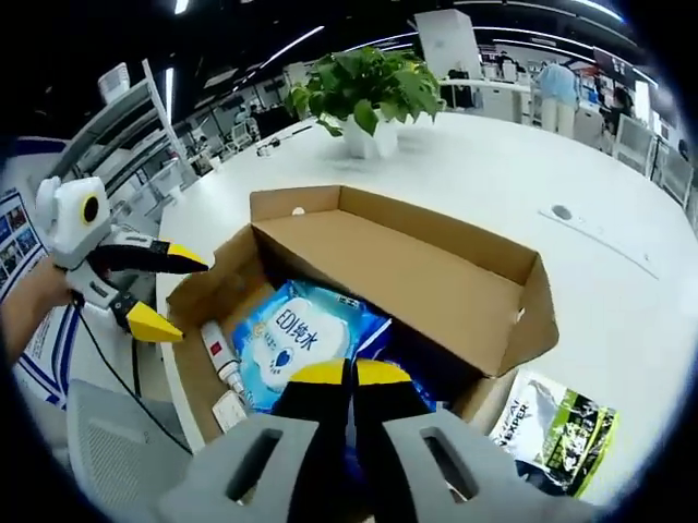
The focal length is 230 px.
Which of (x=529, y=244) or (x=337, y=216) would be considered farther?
(x=337, y=216)

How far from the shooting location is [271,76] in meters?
4.44

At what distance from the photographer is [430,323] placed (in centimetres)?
12.9

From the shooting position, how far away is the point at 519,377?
0.14 metres

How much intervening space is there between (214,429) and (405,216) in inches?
11.84

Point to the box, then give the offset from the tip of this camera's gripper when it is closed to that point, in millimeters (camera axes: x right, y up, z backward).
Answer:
(413, 223), offset (68, 98, -149)

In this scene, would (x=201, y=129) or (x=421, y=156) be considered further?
(x=201, y=129)

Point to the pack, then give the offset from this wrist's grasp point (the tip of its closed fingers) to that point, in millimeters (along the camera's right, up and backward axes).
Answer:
(291, 336), offset (-55, -3, -34)

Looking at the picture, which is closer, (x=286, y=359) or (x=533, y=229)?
(x=286, y=359)

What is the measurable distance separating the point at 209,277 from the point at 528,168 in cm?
61.3

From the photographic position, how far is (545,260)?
0.695ft

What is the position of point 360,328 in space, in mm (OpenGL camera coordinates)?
(6, -43, -134)

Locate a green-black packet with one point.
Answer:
(550, 420)

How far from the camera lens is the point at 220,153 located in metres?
4.26

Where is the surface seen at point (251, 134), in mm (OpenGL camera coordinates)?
(-2101, 2636, -4081)

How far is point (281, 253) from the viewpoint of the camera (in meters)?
0.23

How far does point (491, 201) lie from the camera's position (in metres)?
0.32

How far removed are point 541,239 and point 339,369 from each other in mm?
313

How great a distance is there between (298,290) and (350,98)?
1.355 ft

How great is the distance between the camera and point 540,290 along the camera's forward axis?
4.93 inches
